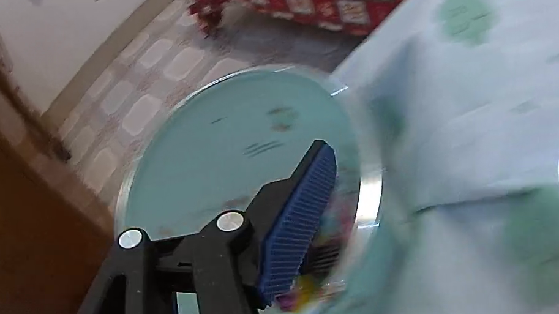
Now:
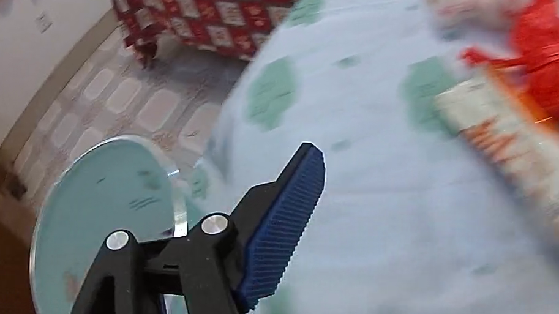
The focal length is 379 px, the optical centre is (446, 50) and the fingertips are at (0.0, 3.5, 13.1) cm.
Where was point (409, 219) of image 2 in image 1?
out of view
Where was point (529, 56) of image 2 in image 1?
out of view
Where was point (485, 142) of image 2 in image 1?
out of view
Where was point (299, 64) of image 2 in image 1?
out of view
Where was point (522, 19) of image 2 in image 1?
out of view
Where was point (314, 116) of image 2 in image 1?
[519, 35]
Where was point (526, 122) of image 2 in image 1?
out of view
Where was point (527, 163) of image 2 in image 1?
out of view
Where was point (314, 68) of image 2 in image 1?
out of view
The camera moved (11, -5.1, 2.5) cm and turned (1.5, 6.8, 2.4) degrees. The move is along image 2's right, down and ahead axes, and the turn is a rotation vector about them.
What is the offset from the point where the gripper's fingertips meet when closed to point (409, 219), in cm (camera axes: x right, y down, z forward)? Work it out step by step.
In image 1: out of view, so can't triangulate
Depth ≈ 18.9 cm
Right of the camera ≈ -2.0 cm
Down from the camera ≈ 9.1 cm
From the fingertips = (right, down, depth) - fingertips = (-2.0, 9.1, 18.9) - (0.0, 3.5, 13.1) = (-2.0, 5.6, 5.8) cm
Between the fingers? no
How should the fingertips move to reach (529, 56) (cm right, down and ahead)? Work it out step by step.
In image 1: out of view, so can't triangulate
Depth ≈ 24.6 cm
Right of the camera = (x - centre x) · depth / focal length = (529 - 446) · 24.6 / 379 = 5.4 cm
Down from the camera = (y - centre y) · depth / focal length = (56 - 50) · 24.6 / 379 = 0.4 cm
From the fingertips = (right, down, depth) - fingertips = (5.4, 0.4, 24.6) - (0.0, 3.5, 13.1) = (5.4, -3.1, 11.5) cm
Between the fingers? no
